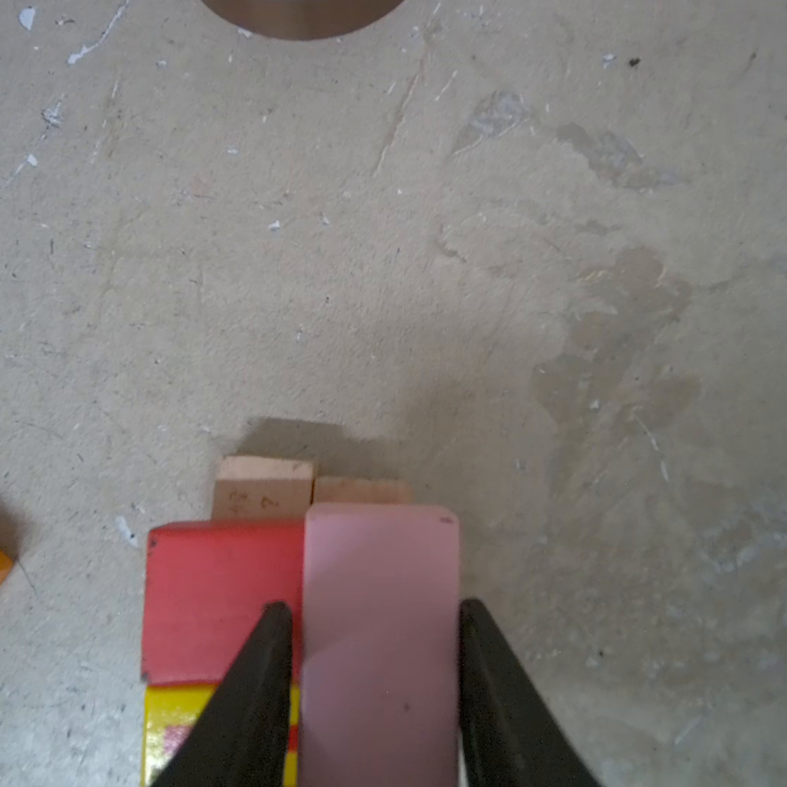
lateral offset of the red block at (218, 599) from the gripper fingers? Answer in m. Just the number. Use signs: + is right.
Answer: -0.032
What's the left-right, up-down, front-back correction to get the jaws on the pink block at (380, 620)? Answer in m. Just the number. Count right and up and forward as positive.
Answer: 0.002, 0.018, -0.011
What distance along the pointing axis separates the jaws from the red block at (218, 599)? Answer in m. Just the number.
Answer: 0.010
